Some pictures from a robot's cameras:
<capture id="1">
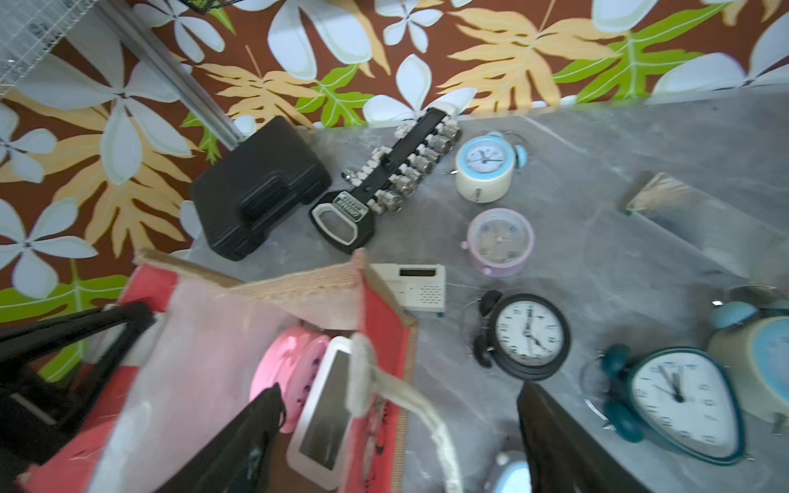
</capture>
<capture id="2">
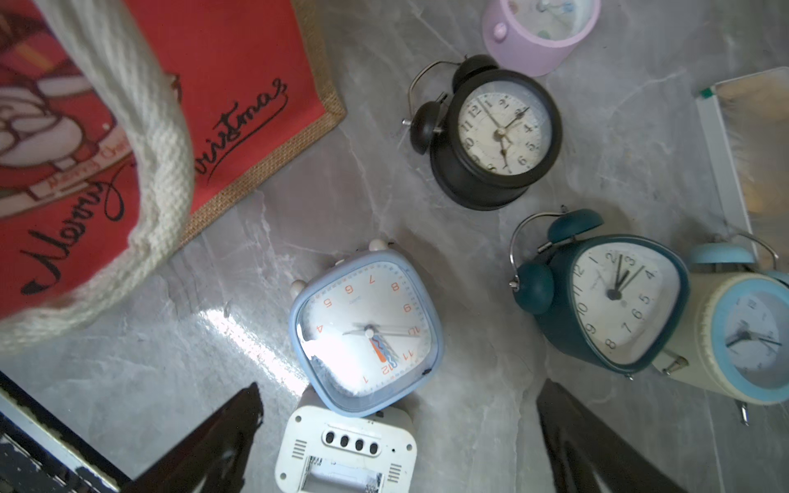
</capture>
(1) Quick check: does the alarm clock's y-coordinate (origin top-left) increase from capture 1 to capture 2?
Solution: yes
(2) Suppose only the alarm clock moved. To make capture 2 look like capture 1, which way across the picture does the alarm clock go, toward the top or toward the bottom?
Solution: toward the top
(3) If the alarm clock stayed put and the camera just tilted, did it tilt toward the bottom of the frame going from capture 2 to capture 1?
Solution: yes
